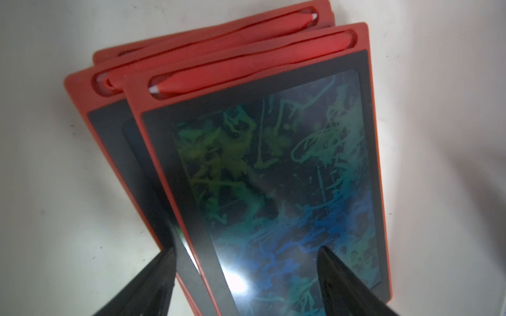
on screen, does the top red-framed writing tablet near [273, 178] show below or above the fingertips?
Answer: above
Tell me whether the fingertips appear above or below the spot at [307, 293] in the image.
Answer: above
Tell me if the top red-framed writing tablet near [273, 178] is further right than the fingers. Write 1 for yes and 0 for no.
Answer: 1
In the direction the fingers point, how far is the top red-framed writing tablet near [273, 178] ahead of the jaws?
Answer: approximately 0.027 m
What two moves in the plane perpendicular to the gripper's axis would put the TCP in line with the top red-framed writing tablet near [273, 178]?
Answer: right: 0.014 m and up: 0.029 m
